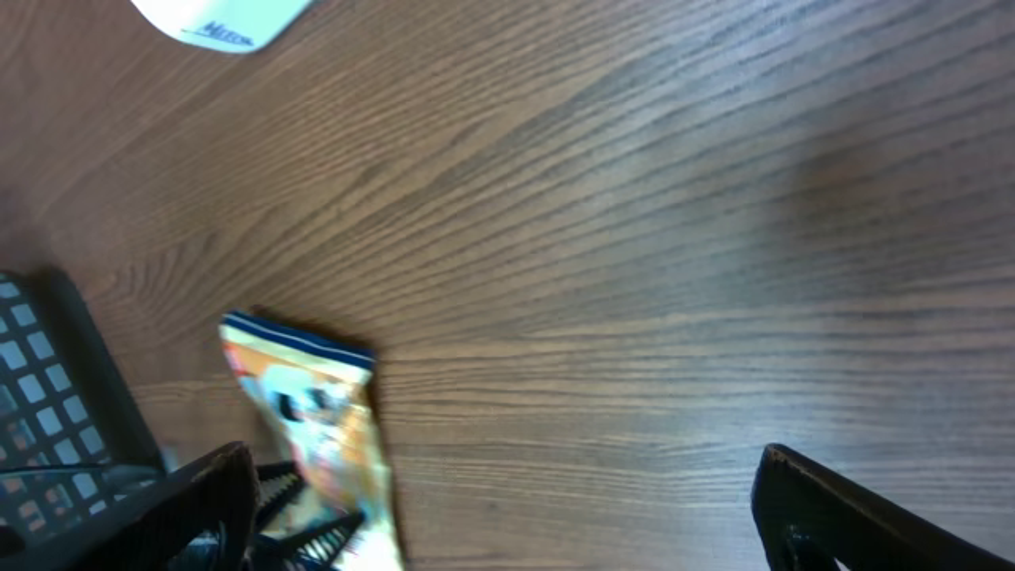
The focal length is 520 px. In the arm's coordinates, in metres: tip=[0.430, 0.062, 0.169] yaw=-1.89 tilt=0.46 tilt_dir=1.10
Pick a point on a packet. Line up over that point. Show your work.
Packet: pixel (302, 373)
Spot straight below the gripper: (670, 239)
Gap right in the picture ≈ -0.242 m
Gap up in the picture ≈ -0.126 m
Picture right, in the arm's axes = (cos(yaw), sin(yaw)) = (cos(-1.89), sin(-1.89)) = (-0.314, -0.949)
Picture up, in the arm's axes = (-sin(yaw), cos(yaw)) = (0.949, -0.314)
Move = gap right · picture right + gap up · picture up = -0.242 · (-0.314, -0.949) + (-0.126) · (0.949, -0.314) = (-0.044, 0.269) m
New position = tip + move = (0.430, 0.062) + (-0.044, 0.269) = (0.386, 0.331) m
Distance to move = √((-0.044)² + 0.269²) = 0.273 m
Lined up already (within 0.02 m)? 0.273 ≥ 0.02, so no
